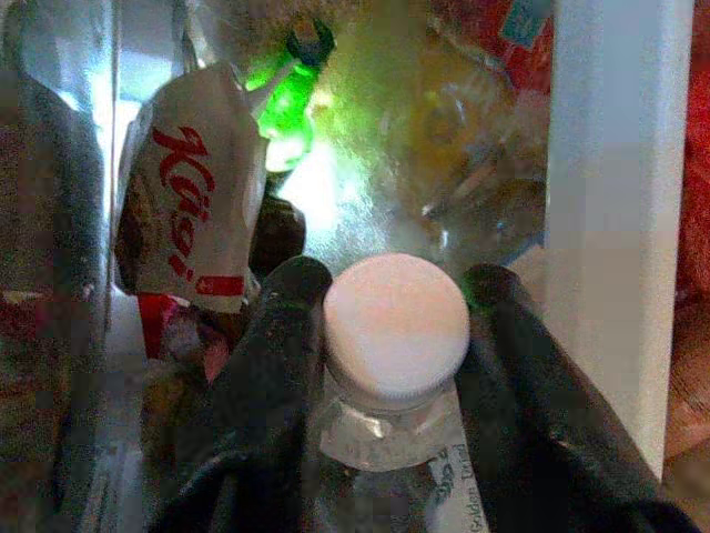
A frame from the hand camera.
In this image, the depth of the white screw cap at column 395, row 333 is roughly 8.2 centimetres.
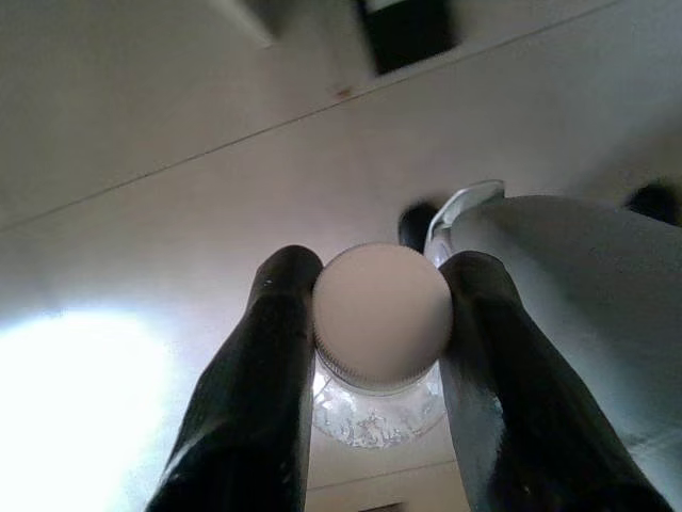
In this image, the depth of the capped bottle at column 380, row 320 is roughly 8.4 centimetres.
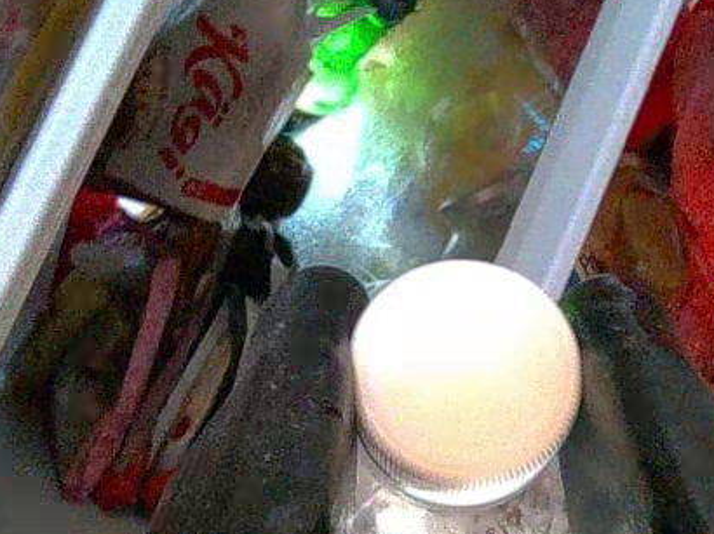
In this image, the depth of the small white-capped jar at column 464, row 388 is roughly 8.0 centimetres.
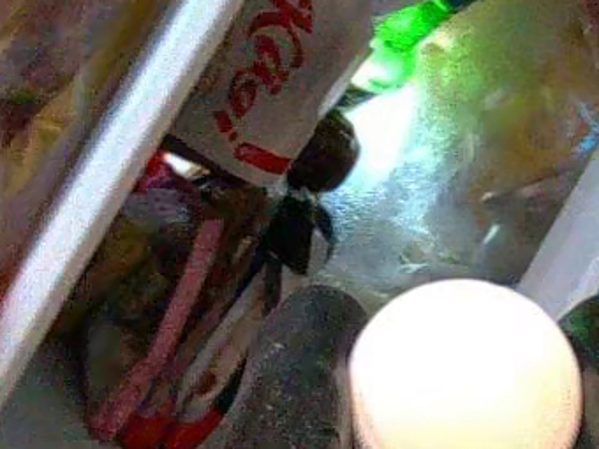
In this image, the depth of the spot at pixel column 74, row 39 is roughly 18.4 centimetres.
